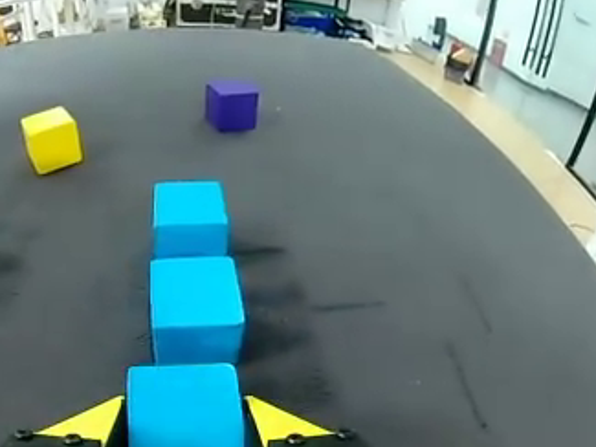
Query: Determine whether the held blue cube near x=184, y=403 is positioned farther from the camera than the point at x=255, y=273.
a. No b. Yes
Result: a. No
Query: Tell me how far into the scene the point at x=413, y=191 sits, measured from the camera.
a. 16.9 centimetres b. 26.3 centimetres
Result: b. 26.3 centimetres
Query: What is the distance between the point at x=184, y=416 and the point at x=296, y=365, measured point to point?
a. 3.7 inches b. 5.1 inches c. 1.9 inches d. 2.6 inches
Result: d. 2.6 inches
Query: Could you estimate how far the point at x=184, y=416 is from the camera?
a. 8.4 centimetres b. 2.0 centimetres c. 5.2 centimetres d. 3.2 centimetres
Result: a. 8.4 centimetres
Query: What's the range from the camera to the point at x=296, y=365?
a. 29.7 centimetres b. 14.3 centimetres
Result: b. 14.3 centimetres
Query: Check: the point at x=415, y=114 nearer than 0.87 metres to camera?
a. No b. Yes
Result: b. Yes
